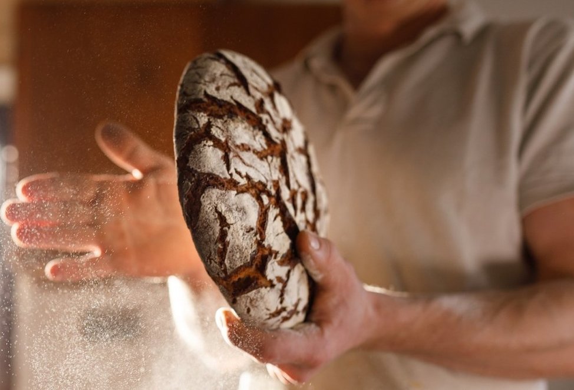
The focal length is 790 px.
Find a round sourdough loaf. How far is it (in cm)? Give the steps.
Pixel: (247, 187)
Edges: (219, 52), (278, 326)
Size in the image = √((278 − 219)² + (326 − 52)²) = 280 px
Physical size ≈ 26.0 cm
Depth = focal length × physical size / size in the image = 790 × 26.0 / 280 = 73.4 cm
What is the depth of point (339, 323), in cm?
86.6
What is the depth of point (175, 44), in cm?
70.6
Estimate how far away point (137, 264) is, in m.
0.667
